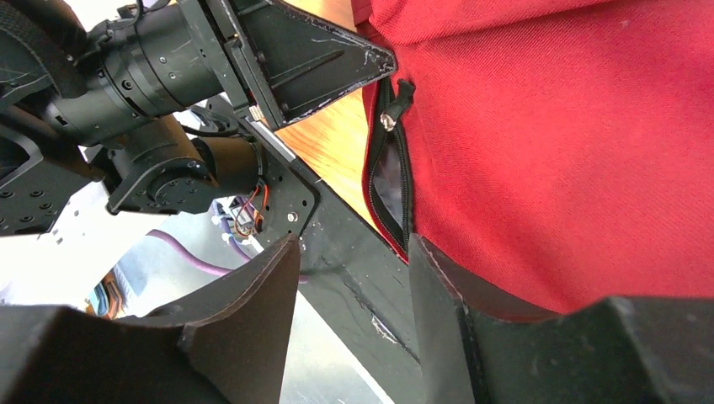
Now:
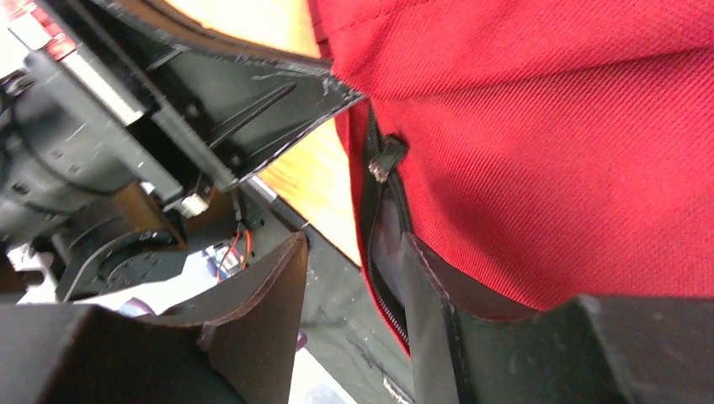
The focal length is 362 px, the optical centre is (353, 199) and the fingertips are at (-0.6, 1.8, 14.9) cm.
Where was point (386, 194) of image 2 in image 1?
[390, 138]
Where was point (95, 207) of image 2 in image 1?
[157, 129]
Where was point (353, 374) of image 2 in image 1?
[344, 317]
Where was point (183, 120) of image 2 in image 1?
[256, 61]
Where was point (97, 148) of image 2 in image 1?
[193, 61]
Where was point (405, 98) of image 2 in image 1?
[418, 43]
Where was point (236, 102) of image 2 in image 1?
[296, 57]
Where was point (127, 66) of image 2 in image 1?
[225, 6]
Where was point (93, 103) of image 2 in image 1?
[207, 20]
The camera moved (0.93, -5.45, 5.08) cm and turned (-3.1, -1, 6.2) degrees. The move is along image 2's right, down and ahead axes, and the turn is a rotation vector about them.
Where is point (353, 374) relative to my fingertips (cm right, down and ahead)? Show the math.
Same point in image 1: (344, 317)
Lens distortion: small
With the camera's turn undone = (344, 317) rotated by (3.1, 1, -6.2) degrees = (362, 296)
Disparity in y = 296 − 374 = -78 px
Pixels from centre = 296 − 199 = 97 px
Depth = (focal length × move down − pixels from centre × move ahead) ÷ disparity = (362 × (-5.45) − 97 × 5.08) ÷ (-78) = (-1972.9 − 492.76) ÷ (-78) = -2465.66 ÷ (-78) = 31.6 cm
Right of the camera = (x − centre x) × depth ÷ focal length = (353 − 353) × 31.6 ÷ 362 = 0.0 cm
Down from the camera = (y − centre y) × depth ÷ focal length = (374 − 199) × 31.6 ÷ 362 = 15.3 cm
Offset = (right, down, depth) − fingertips = (0.0, 15.3, 31.6) − (-0.6, 1.8, 14.9) = (0.6, 13.5, 16.7) cm
Would the fingertips close on that exact spot? no
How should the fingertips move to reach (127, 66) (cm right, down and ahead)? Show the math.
Same point in image 1: (225, 6)
Lens distortion: small
With the camera's turn undone = (225, 6) rotated by (3.1, 1, -6.2) degrees = (207, -3)
Disparity in x = 207 − 127 = 80 px
Pixels from centre = 207 − 353 = -146 px
Depth = (focal length × move right − pixels from centre × move ahead) ÷ disparity = (362 × 0.93 − (-146) × 5.08) ÷ 80 = (336.66 − (-741.68)) ÷ 80 = 1078.34 ÷ 80 = 13.5 cm
Right of the camera ≈ -8.5 cm
Down from the camera ≈ -5.1 cm
Offset = (right, down, depth) − fingertips = (-8.5, -5.1, 13.5) − (-0.6, 1.8, 14.9) = (-7.9, -6.9, -1.4) cm
Would the fingertips close on that exact spot? no
